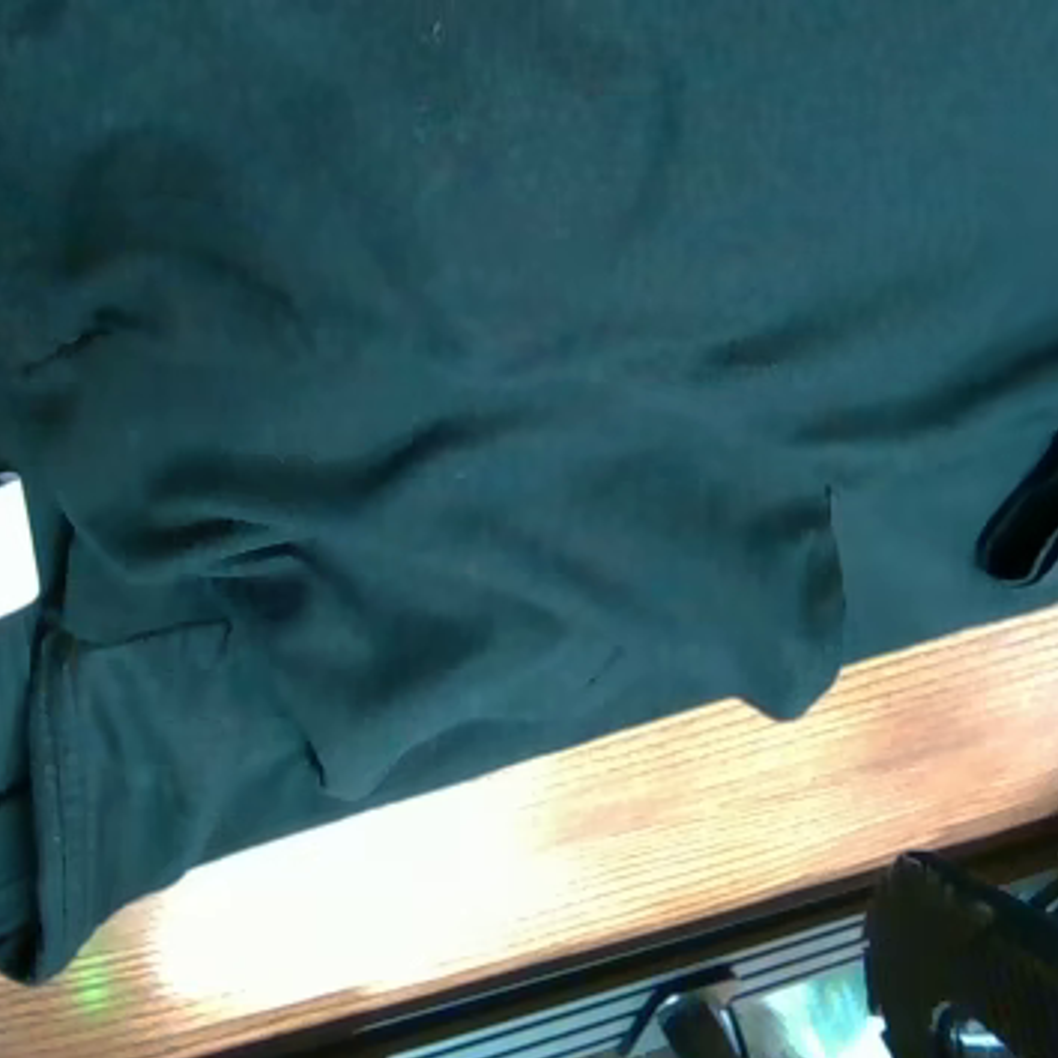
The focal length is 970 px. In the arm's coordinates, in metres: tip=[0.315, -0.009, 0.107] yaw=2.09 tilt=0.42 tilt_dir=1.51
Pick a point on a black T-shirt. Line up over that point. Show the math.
Black T-shirt: pixel (443, 393)
Spot straight below the gripper: (189, 343)
Gap right in the image ≈ 0.052 m
Gap up in the image ≈ -0.022 m
Image right, in the arm's axes = (cos(yaw), sin(yaw)) = (cos(2.09), sin(2.09)) = (-0.496, 0.868)
Image up, in the arm's axes = (-sin(yaw), cos(yaw)) = (-0.868, -0.496)
Move = gap right × image right + gap up × image up = 0.052 × (-0.496, 0.868) + (-0.022) × (-0.868, -0.496) = (-0.007, 0.056) m
Goal = tip + move = (0.315, -0.009) + (-0.007, 0.056) = (0.308, 0.047) m
Length of the move = √((-0.007)² + 0.056²) = 0.056 m
Lined up before moving (within 0.02 m)? 0.056 ≥ 0.02, so no
